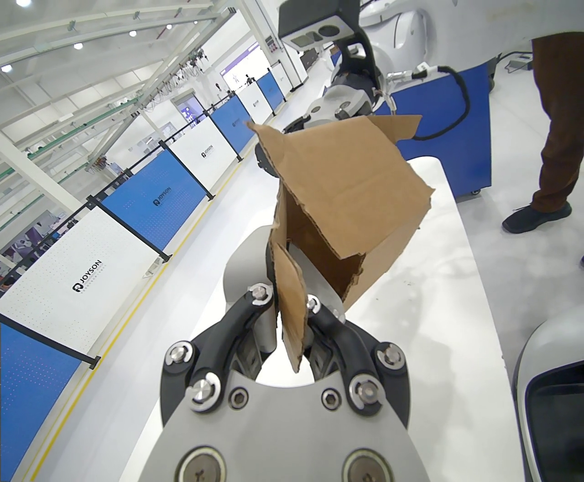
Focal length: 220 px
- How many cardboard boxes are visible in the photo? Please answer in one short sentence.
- There is one cardboard box visible.
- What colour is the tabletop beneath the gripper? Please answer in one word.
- White
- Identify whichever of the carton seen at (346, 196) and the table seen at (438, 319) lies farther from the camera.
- the table
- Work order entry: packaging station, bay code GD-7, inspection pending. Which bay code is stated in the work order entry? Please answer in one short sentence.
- The bay code stated is GD-7.
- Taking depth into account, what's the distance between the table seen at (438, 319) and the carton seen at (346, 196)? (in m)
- ~0.30 m
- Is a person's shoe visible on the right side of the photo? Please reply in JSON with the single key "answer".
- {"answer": "yes"}
